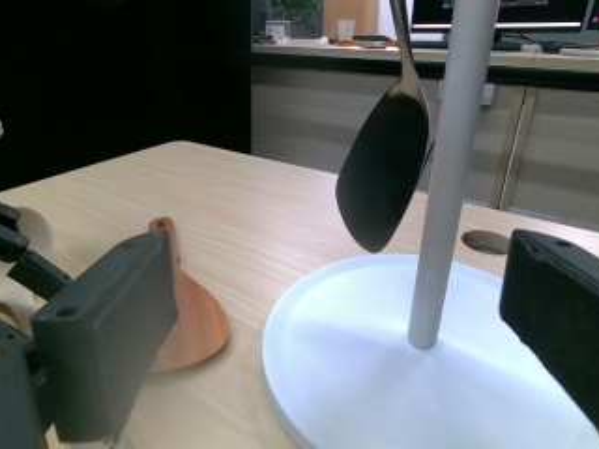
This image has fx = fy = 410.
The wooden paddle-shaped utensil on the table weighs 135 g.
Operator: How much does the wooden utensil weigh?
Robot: 135 g
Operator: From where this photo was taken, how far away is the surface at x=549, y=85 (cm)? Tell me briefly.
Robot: The surface at x=549, y=85 sits about 89.7 cm away.
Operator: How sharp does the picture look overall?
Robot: It looks a little soft and grainy rather than crisp.
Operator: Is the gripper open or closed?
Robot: The gripper is open, with its two fingers wide apart.
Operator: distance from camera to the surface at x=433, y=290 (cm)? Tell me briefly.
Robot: 23.6 cm.
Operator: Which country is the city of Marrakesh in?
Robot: Morocco
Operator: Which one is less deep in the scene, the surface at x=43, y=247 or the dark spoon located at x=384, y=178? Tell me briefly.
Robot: It's the dark spoon located at x=384, y=178.
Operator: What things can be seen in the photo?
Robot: There is a hanging dark utensil, a pole on a round white base, a wooden paddle-shaped utensil, a light wood table, gripper fingers, and a desk with screens behind.
